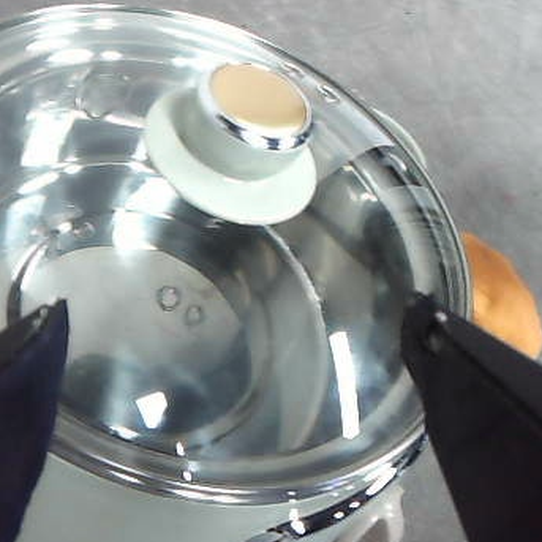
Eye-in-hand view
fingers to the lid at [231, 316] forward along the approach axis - 21.3 centimetres
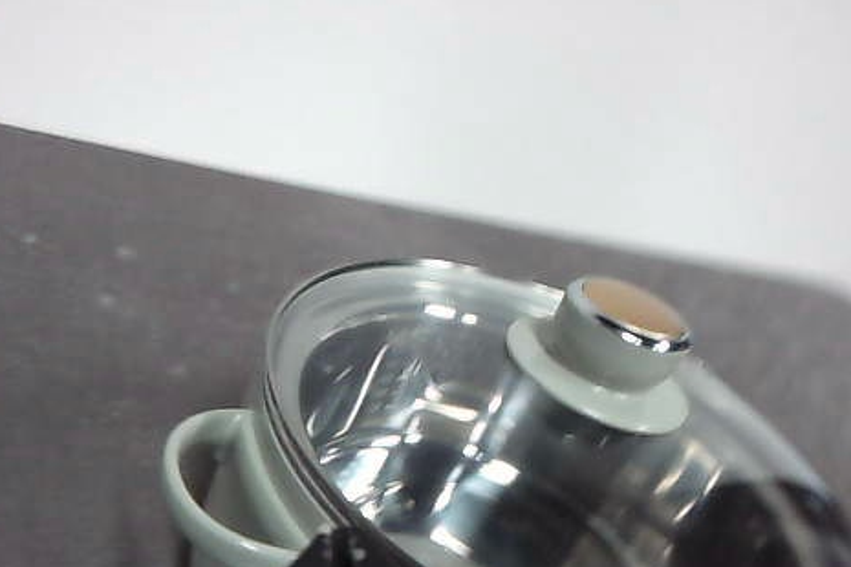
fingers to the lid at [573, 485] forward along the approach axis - 23.2 centimetres
